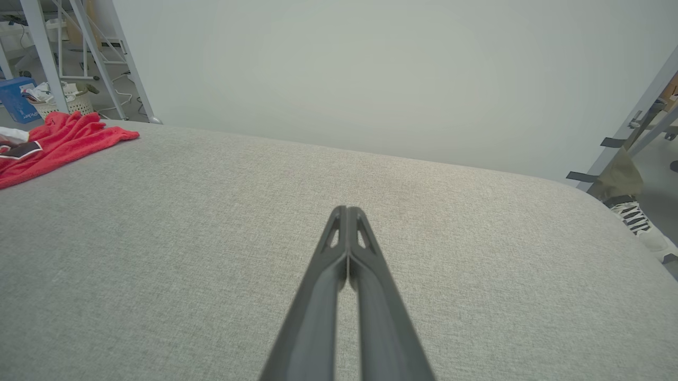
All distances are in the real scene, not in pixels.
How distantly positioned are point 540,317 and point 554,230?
0.146m

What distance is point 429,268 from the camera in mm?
262

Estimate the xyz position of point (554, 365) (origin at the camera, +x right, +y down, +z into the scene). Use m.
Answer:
(0.175, 0.142, 0.198)

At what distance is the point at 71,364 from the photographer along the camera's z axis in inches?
7.08

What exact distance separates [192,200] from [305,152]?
19.4 cm

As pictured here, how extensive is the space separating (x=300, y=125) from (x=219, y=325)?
0.548m

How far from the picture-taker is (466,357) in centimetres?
20.1

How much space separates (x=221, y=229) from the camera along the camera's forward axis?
0.281 meters

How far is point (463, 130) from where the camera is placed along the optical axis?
1.932 feet

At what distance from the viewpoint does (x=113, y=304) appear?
214 millimetres

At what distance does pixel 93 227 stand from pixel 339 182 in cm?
28.8

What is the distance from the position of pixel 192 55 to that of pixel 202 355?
686 mm

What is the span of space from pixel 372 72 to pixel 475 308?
0.489 metres

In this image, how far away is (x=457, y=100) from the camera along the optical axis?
55.1 centimetres

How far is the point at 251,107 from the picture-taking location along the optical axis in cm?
68.1

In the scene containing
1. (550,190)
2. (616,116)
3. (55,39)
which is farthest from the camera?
(55,39)

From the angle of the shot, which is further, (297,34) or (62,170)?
(297,34)

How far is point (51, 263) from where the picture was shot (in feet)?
0.782

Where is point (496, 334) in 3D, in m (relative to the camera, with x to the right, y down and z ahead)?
(0.134, 0.124, 0.215)

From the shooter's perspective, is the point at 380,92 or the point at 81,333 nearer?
the point at 81,333

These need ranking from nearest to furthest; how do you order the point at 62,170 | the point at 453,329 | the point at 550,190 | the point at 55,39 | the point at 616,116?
the point at 453,329 < the point at 62,170 < the point at 550,190 < the point at 616,116 < the point at 55,39

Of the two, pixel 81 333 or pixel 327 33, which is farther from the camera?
pixel 327 33

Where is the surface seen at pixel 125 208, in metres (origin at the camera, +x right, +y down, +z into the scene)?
(-0.247, 0.023, 0.297)
